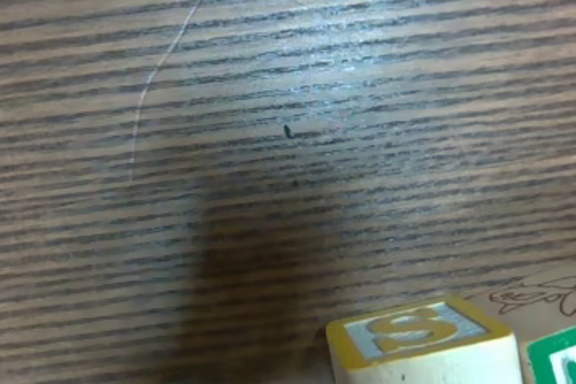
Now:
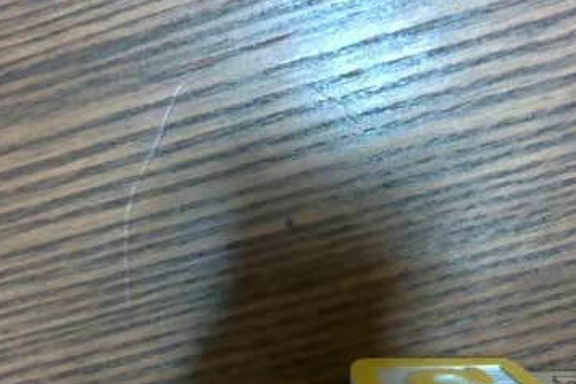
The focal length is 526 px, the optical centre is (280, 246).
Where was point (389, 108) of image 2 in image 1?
[387, 42]
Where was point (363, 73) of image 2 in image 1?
[369, 7]
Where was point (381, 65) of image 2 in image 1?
[385, 2]
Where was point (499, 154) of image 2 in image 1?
[472, 96]
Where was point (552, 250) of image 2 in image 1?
[504, 186]
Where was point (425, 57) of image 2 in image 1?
[423, 1]
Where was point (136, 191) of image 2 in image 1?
[152, 80]
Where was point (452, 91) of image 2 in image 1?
[442, 35]
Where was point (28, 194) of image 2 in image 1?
[49, 68]
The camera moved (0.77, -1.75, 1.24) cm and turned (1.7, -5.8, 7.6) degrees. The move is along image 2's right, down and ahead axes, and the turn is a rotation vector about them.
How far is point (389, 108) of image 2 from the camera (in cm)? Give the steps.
Match in image 1: (387, 42)
Lens distortion: small
Without the rotation = (387, 42) rotated by (-1.7, 5.8, -7.6) degrees = (414, 39)
Shift in y = 39 - 108 = -69 px
Pixels from centre = 39 - 246 = -207 px
Depth = (focal length * move down - pixels from centre * move ahead) / shift = (526 * (-1.75) - (-207) * 1.24) / (-69) = (-920.5 - (-256.68)) / (-69) = -663.82 / (-69) = 9.6 cm
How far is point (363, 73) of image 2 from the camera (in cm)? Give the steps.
Match in image 1: (369, 7)
Lens distortion: small
Without the rotation = (369, 7) rotated by (-1.7, 5.8, -7.6) degrees = (391, 8)
Shift in y = 8 - 73 = -65 px
Pixels from centre = 8 - 246 = -238 px
Depth = (focal length * move down - pixels from centre * move ahead) / shift = (526 * (-1.75) - (-238) * 1.24) / (-65) = (-920.5 - (-295.12)) / (-65) = -625.38 / (-65) = 9.6 cm
